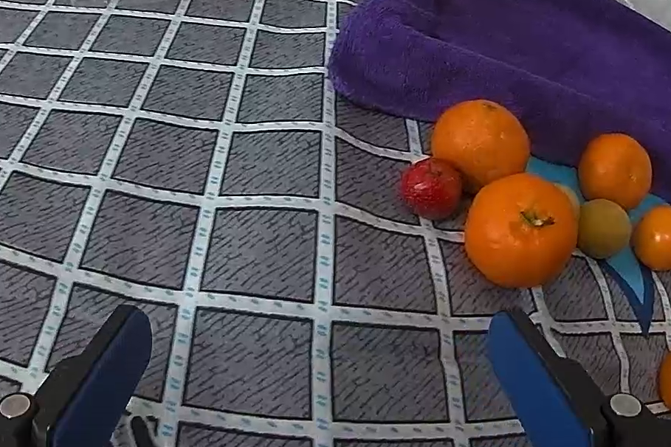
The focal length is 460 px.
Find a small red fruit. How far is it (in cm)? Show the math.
Position in the image: (432, 184)
Endpoints: (401, 178), (459, 197)
Apparent span = sqrt((459 - 401)^2 + (197 - 178)^2) = 61 px
Actual span: about 2.3 cm
Depth = focal length * actual span / apparent span = 460 * 2.3 / 61 = 17.3 cm
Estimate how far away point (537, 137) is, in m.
0.205
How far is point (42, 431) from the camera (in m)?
0.060
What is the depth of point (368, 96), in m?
0.204
